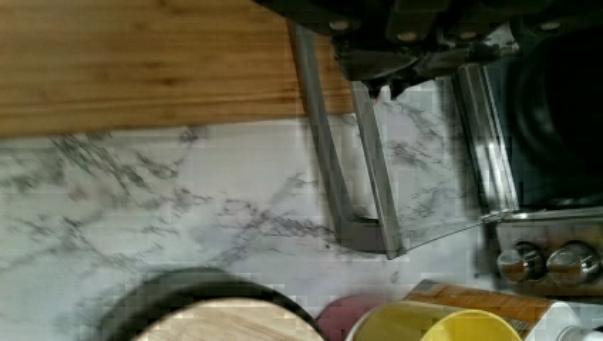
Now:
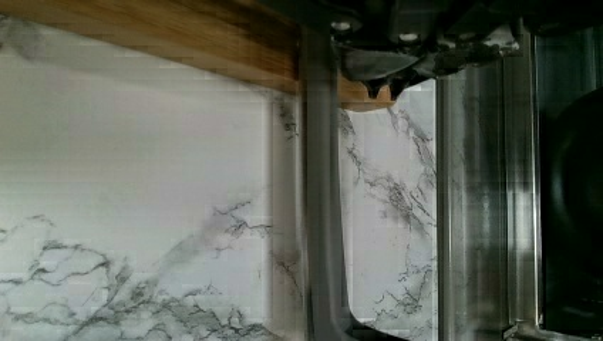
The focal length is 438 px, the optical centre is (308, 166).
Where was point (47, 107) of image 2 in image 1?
[215, 152]
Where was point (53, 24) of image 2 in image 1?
[209, 122]
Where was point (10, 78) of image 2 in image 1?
[201, 145]
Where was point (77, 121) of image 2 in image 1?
[225, 154]
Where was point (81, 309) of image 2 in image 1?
[243, 222]
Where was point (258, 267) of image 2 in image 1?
[315, 200]
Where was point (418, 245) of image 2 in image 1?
[425, 176]
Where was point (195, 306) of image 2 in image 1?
[288, 219]
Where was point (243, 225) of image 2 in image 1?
[303, 182]
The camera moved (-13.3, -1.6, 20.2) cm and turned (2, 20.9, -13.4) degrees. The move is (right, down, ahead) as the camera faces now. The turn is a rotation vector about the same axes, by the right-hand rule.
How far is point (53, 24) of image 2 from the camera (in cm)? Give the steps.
Match in image 1: (209, 122)
Lens distortion: small
With the camera's turn undone = (209, 122) rotated by (-2, -20.9, 13.4) degrees = (34, 86)
Parallax in y = 86 - 24 = 62 px
Pixels from centre = 86 - 166 = -80 px
Depth = (focal length × move down - pixels from centre × move ahead) / parallax = (438 × (-1.6) - (-80) × 20.2) / 62 = (-700.8 - (-1616)) / 62 = 915.2 / 62 = 14.8 cm
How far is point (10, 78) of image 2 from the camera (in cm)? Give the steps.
Match in image 1: (201, 145)
Lens distortion: small
With the camera's turn undone = (201, 145) rotated by (-2, -20.9, 13.4) degrees = (16, 109)
Parallax in y = 109 - 78 = 31 px
Pixels from centre = 109 - 166 = -57 px
Depth = (focal length × move down - pixels from centre × move ahead) / parallax = (438 × (-1.6) - (-57) × 20.2) / 31 = (-700.8 - (-1151.4)) / 31 = 450.6 / 31 = 14.5 cm
